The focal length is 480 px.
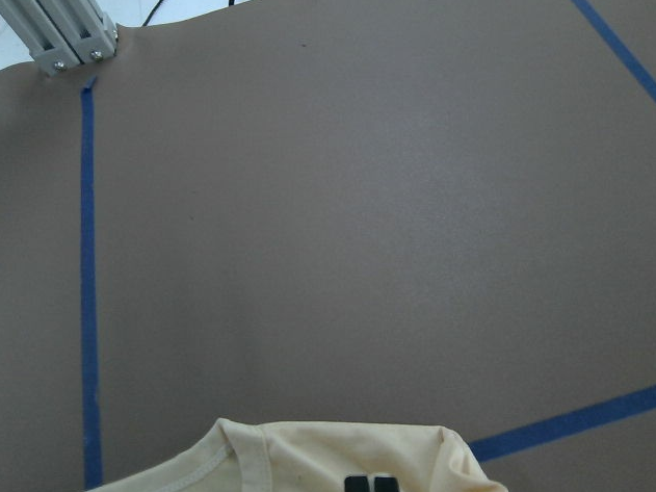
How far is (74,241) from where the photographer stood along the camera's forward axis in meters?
0.333

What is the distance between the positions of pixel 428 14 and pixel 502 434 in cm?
32.1

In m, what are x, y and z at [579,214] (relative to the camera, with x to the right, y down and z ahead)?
(0.151, -0.019, 0.288)

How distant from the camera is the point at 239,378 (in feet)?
0.889

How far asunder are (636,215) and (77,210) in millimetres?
368

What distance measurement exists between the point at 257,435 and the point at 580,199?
9.15 inches

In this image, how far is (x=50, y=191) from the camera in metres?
0.358

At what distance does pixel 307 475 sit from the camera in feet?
0.780

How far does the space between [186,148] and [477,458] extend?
0.280m

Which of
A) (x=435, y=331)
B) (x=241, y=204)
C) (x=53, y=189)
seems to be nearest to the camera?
(x=435, y=331)

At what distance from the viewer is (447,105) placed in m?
0.343

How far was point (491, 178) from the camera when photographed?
1.013 ft

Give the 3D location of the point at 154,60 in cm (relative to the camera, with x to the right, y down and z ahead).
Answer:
(-14.9, -15.9, 41.2)

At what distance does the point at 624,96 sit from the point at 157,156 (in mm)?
332

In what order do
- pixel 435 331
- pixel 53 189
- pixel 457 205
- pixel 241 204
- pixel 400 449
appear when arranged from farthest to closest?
1. pixel 53 189
2. pixel 241 204
3. pixel 457 205
4. pixel 435 331
5. pixel 400 449

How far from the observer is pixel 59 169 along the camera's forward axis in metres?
0.368

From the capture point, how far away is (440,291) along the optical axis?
0.278 metres

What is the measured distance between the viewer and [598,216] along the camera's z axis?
0.936ft

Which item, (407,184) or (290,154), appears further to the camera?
(290,154)

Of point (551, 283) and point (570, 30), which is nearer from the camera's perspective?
point (551, 283)

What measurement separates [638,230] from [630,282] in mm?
35

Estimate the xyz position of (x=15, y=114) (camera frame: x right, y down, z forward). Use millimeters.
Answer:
(-264, -111, 405)

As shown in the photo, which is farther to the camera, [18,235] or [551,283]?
[18,235]
